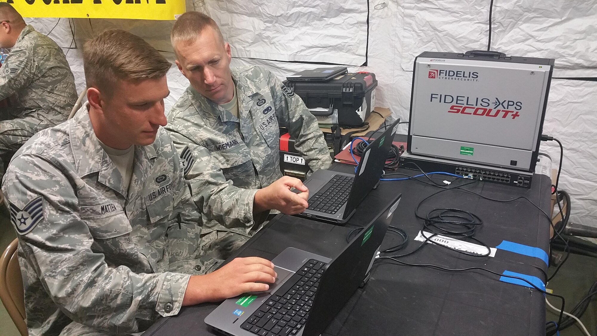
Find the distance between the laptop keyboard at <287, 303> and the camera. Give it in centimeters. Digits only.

114.5

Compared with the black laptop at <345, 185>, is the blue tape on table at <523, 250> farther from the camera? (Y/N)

N

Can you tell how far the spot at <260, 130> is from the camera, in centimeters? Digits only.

198.5

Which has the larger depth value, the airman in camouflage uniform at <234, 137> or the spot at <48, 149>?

airman in camouflage uniform at <234, 137>

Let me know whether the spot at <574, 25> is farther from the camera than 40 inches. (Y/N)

Y

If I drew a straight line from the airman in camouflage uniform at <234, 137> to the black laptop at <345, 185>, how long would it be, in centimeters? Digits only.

48.2

